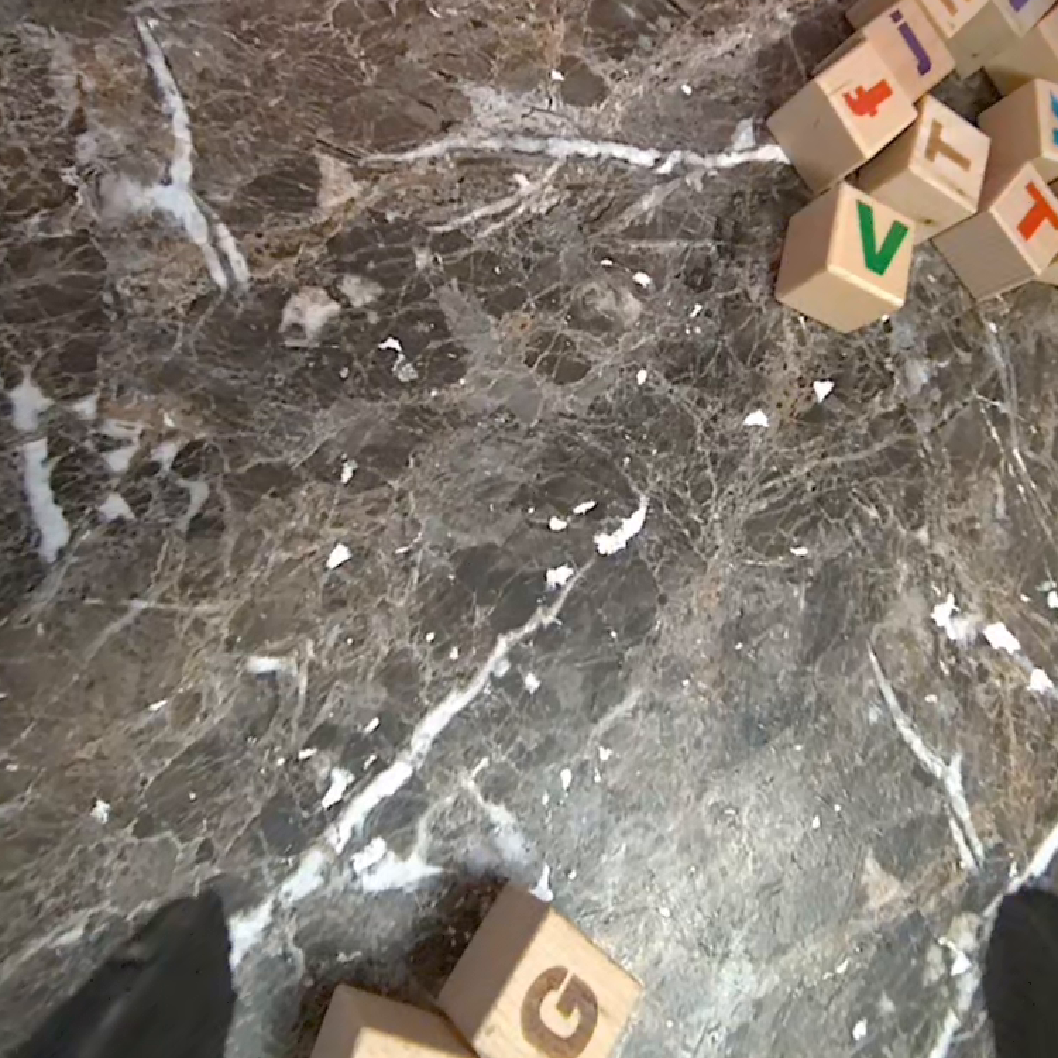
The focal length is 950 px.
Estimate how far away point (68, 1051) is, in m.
0.072
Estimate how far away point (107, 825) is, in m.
0.208
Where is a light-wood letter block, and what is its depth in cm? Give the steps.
Location: (849, 248)
Opposite edges: (788, 230), (906, 289)
Size in the image = sqrt((906 - 788)^2 + (289 - 230)^2) = 132 px
Physical size: about 4.0 cm
Distance from the camera = focal length * physical size / size in the image = 950 * 4.0 / 132 = 28.8 cm
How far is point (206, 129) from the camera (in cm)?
24.8
